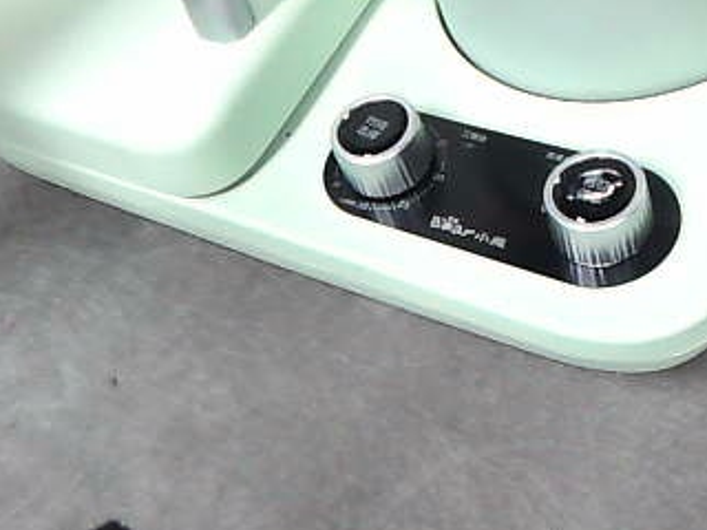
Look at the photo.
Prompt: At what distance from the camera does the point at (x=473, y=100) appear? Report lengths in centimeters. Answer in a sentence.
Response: From where the picture was taken, the point at (x=473, y=100) is about 37.5 cm away.

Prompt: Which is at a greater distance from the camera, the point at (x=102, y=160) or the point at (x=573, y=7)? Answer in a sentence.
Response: Of the point at (x=102, y=160) and the point at (x=573, y=7), the more distant from the viewpoint is the point at (x=102, y=160).

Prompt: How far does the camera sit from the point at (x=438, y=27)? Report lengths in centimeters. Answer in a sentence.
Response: From the lens, the point at (x=438, y=27) is about 40.1 cm away.

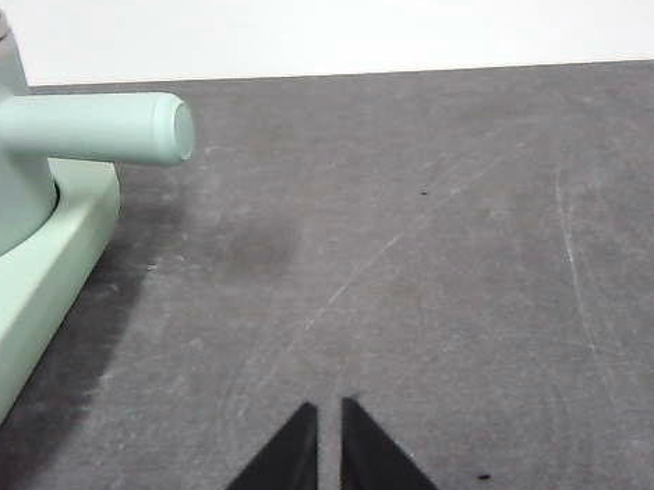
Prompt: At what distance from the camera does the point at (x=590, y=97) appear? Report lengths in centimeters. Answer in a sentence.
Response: From where the picture was taken, the point at (x=590, y=97) is about 60.1 cm away.

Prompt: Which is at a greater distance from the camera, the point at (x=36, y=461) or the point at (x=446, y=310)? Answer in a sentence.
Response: Of the point at (x=36, y=461) and the point at (x=446, y=310), the more distant from the viewpoint is the point at (x=446, y=310).

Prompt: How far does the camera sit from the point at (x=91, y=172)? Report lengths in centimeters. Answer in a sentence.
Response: From the lens, the point at (x=91, y=172) is about 36.4 cm away.

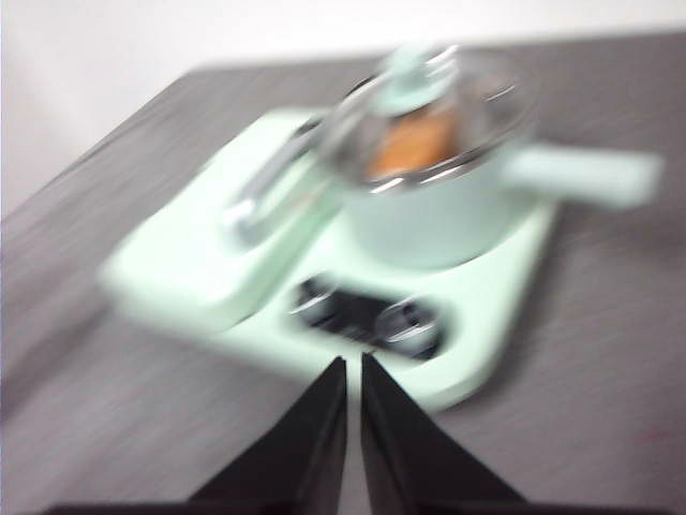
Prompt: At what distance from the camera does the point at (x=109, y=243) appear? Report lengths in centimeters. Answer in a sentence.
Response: From where the picture was taken, the point at (x=109, y=243) is about 64.2 cm away.

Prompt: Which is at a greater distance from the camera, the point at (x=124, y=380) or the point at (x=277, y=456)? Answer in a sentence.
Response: Of the point at (x=124, y=380) and the point at (x=277, y=456), the more distant from the viewpoint is the point at (x=124, y=380).

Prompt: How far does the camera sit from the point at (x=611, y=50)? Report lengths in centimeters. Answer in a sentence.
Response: From the lens, the point at (x=611, y=50) is about 60.4 cm away.

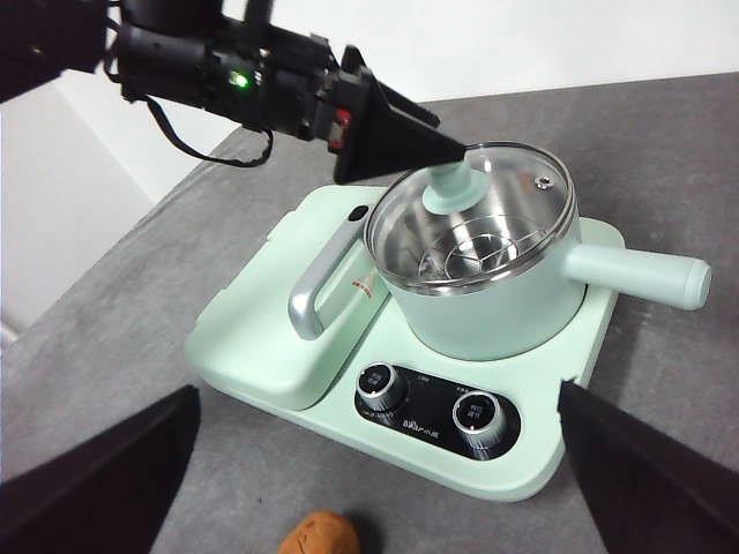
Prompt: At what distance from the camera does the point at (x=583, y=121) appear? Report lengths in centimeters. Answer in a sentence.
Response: From where the picture was taken, the point at (x=583, y=121) is about 65.0 cm away.

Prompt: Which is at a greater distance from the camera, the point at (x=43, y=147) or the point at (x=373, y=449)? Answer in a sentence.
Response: Of the point at (x=43, y=147) and the point at (x=373, y=449), the more distant from the viewpoint is the point at (x=43, y=147).

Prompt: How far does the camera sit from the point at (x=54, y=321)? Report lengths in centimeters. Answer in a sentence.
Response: From the lens, the point at (x=54, y=321) is about 81.1 cm away.

